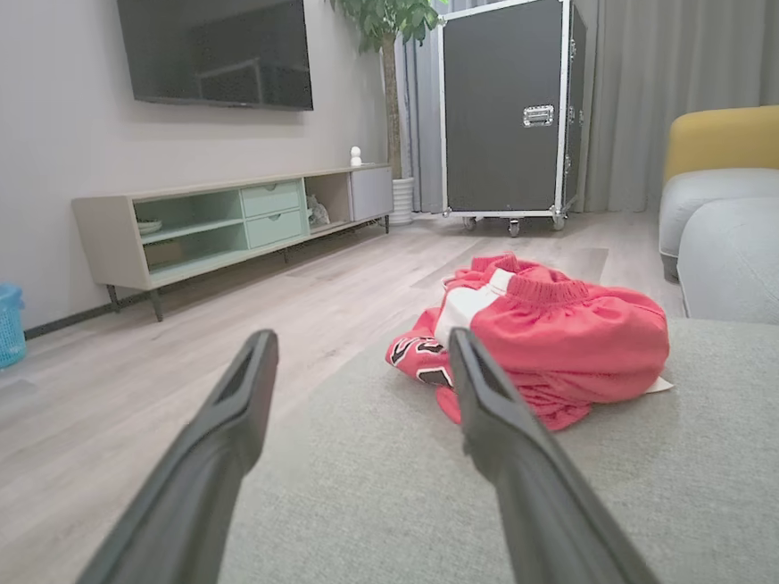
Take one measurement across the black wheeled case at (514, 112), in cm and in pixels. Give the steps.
Physical size ≈ 73.2 cm
Edges: (441, 114), (568, 111)
Size in pixels = √((568 - 441)² + (114 - 111)²) = 127 px
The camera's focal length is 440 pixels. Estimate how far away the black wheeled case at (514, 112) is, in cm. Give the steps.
Depth = focal length × physical size / size in pixels = 440 × 73.2 / 127 = 253.6 cm
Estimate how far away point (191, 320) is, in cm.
176.6
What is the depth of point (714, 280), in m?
0.898
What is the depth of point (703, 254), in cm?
107.0
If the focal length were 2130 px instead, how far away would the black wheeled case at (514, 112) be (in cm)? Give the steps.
Depth = focal length × physical size / size in pixels = 2130 × 73.2 / 127 = 1227.7 cm
